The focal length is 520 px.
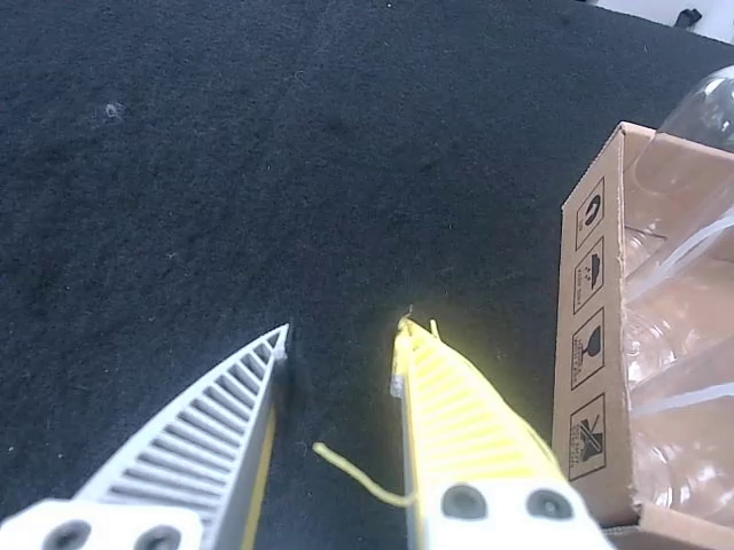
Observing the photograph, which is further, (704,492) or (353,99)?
(353,99)

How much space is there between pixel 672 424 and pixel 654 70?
0.215m

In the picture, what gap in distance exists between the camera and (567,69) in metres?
0.287

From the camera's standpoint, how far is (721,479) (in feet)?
0.537

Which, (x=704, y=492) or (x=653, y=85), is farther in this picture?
(x=653, y=85)

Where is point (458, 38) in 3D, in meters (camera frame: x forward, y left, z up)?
(0.299, -0.054, 0.137)

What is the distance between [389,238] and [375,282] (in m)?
0.022

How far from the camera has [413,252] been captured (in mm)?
203

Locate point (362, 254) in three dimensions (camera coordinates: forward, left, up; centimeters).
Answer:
(20.0, 0.1, 0.8)

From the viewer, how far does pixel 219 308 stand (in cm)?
18.2

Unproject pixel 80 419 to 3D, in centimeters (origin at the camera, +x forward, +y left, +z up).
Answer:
(15.7, 8.6, -4.3)

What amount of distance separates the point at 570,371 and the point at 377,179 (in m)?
0.111

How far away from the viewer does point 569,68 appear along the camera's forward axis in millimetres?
288

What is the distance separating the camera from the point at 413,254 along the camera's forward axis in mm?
202

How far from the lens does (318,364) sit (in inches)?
6.80

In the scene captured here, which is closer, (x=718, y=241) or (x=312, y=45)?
(x=718, y=241)

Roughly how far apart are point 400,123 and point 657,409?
0.162 metres

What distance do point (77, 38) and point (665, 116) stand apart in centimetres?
30.7

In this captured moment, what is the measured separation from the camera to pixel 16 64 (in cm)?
25.5

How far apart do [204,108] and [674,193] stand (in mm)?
205

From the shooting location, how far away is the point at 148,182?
0.215 metres
